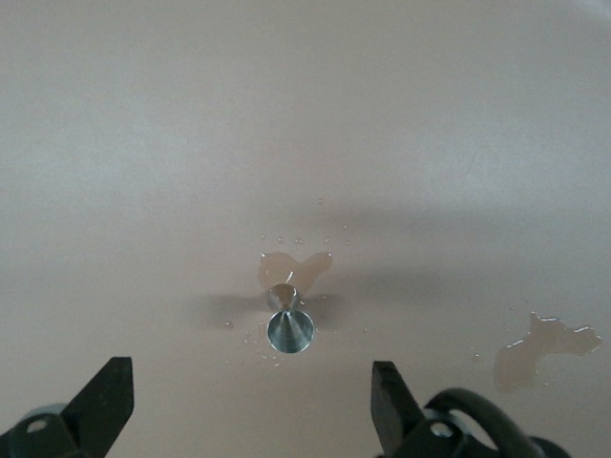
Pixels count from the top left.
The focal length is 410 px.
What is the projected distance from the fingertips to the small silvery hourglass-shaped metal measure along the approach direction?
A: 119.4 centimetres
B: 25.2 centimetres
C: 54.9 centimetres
B: 25.2 centimetres
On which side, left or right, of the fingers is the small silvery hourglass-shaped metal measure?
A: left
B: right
B: right
